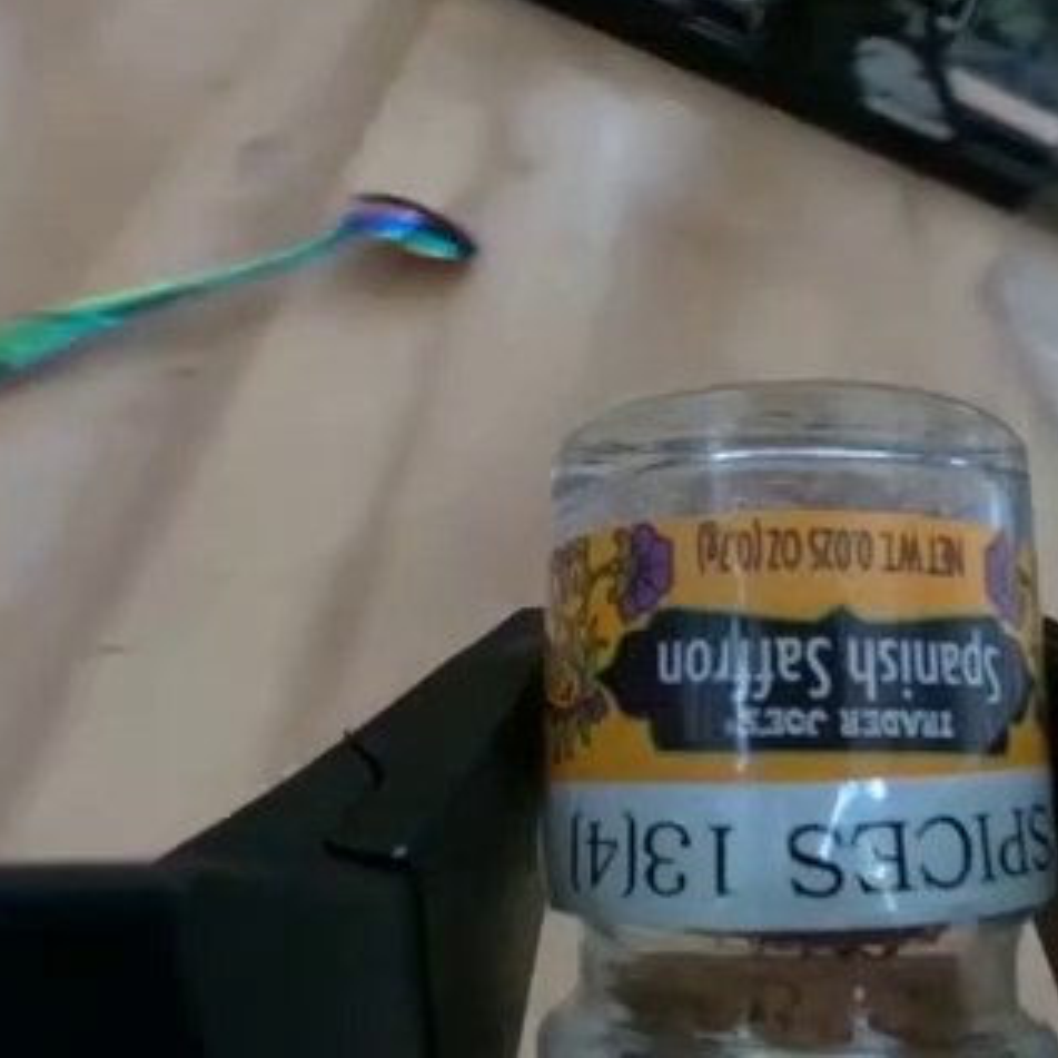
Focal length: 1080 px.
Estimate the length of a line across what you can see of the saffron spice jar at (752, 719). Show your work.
True size ≈ 3.7 cm
Endpoints: (549, 719), (1042, 719)
Size in the image = 1042 - 549 = 493 px
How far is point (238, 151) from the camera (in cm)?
34.5
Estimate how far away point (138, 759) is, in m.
0.21
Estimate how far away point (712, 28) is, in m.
0.53
